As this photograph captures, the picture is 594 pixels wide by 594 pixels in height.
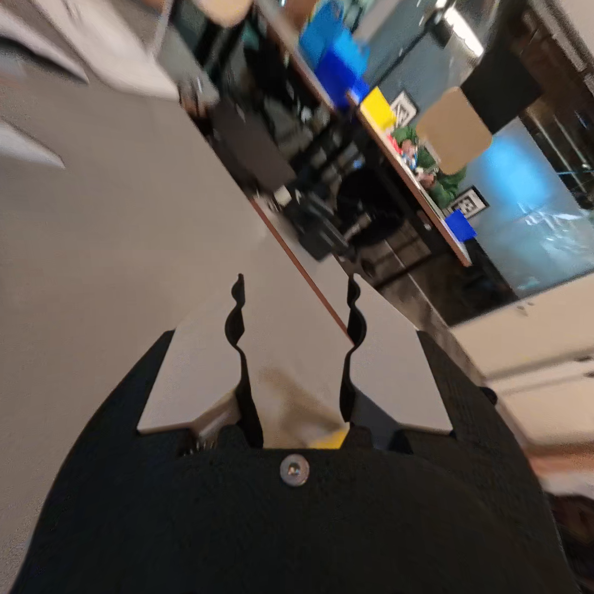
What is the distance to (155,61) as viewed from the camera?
0.511 metres

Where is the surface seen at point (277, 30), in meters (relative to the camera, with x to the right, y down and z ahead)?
(-0.112, -1.568, 1.464)

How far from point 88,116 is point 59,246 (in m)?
0.224

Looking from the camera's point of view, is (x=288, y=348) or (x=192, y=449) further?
(x=288, y=348)

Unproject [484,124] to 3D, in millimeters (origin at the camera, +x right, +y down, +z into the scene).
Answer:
(892, -823, 1189)

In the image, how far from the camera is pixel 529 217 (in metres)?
2.947

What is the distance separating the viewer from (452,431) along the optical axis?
61 mm

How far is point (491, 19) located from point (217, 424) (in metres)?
4.425

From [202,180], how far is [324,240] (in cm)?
25.3

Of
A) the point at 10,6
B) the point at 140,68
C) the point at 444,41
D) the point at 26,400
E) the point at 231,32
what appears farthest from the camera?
the point at 231,32

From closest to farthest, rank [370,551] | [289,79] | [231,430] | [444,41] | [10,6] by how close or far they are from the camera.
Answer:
[370,551], [231,430], [10,6], [444,41], [289,79]

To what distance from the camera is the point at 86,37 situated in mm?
401

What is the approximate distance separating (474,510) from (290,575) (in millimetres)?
34

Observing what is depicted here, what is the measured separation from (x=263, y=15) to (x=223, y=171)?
1.677 metres

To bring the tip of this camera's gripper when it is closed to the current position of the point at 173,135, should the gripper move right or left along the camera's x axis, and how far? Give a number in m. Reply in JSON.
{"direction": "left", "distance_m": 0.219}

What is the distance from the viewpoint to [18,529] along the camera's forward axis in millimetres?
156

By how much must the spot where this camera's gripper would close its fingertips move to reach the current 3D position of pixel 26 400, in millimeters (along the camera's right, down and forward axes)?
(-199, 90, 31)

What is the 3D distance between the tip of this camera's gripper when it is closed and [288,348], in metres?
0.254

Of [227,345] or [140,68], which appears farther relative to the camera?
[140,68]

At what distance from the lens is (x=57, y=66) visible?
7.04 inches

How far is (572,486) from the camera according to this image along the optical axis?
292.8cm

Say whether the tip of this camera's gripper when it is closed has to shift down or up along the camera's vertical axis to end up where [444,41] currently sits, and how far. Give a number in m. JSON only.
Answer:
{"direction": "up", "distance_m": 1.155}

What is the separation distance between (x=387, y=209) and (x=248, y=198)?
1305mm

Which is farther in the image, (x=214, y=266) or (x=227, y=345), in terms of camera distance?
(x=214, y=266)

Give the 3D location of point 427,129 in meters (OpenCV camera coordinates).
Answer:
(0.695, -0.895, 1.331)

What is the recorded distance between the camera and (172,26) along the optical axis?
0.638m

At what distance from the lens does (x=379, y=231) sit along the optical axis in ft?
6.579
